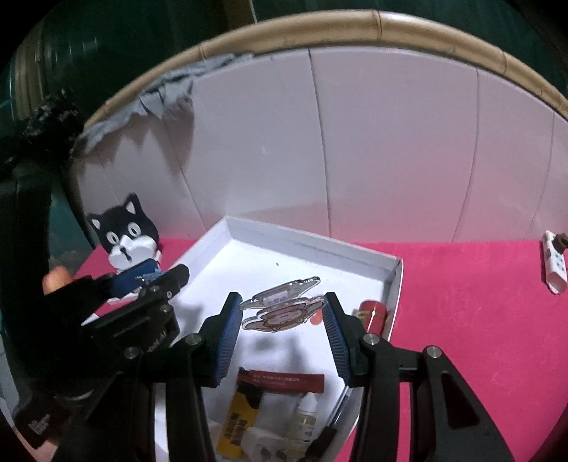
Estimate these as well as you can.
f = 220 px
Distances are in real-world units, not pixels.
range the spot at x=149, y=240 to the spot at x=295, y=211:
23.9 centimetres
closer: the spot at x=295, y=211 or the spot at x=404, y=399:
the spot at x=404, y=399
farther of the spot at x=267, y=315 and the spot at x=430, y=127:
the spot at x=430, y=127
farther one between the spot at x=149, y=240 and the spot at x=176, y=119:
the spot at x=149, y=240
the spot at x=172, y=231 camera distance:
36.3 centimetres
direct distance the spot at x=172, y=231–the spot at x=404, y=399:
41.7 centimetres
